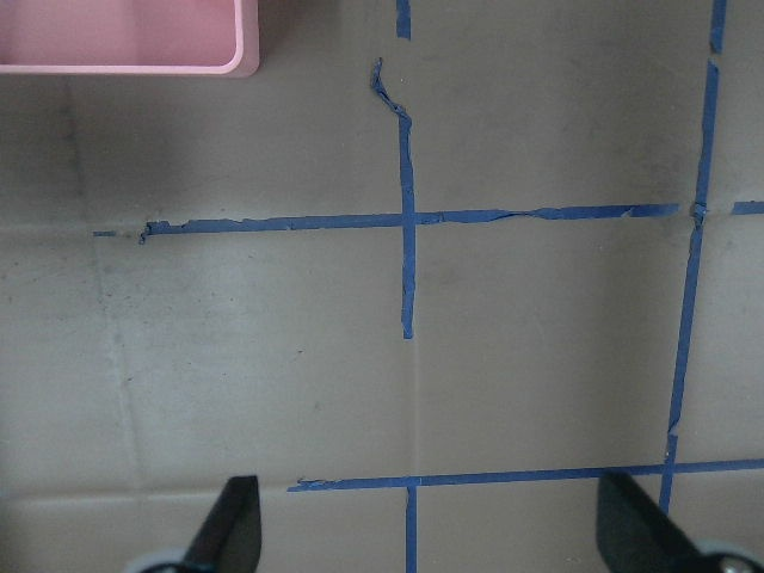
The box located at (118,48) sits 0.40 m from the gripper's fingertips.
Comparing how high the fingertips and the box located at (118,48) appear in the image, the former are lower.
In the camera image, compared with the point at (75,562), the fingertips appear higher.
